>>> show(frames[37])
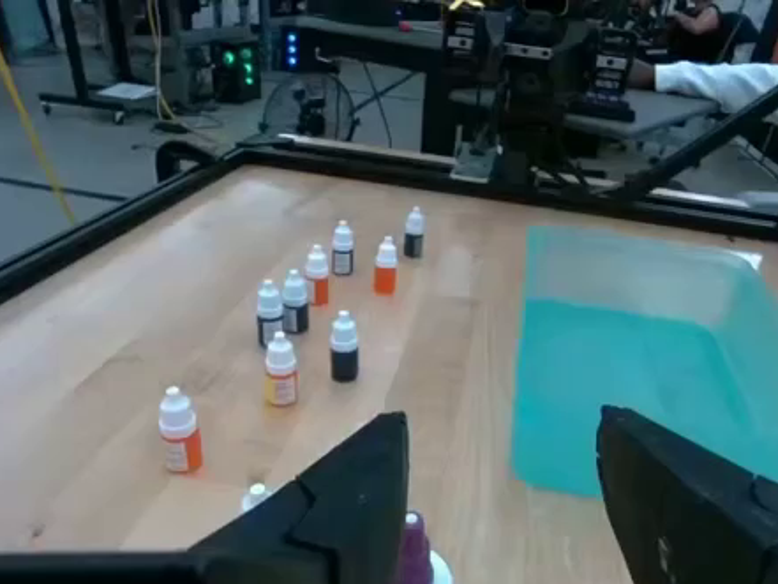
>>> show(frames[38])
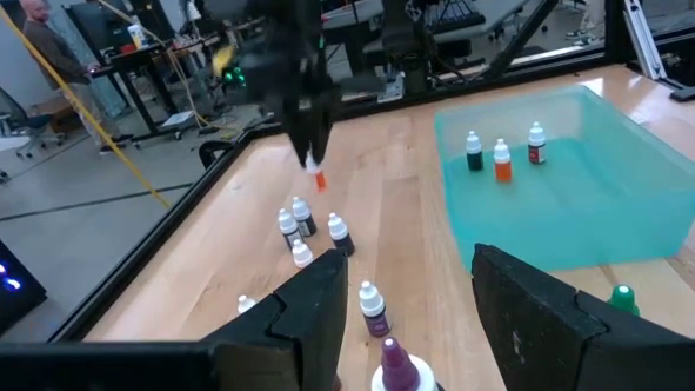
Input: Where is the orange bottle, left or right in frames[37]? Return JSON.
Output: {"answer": "left"}
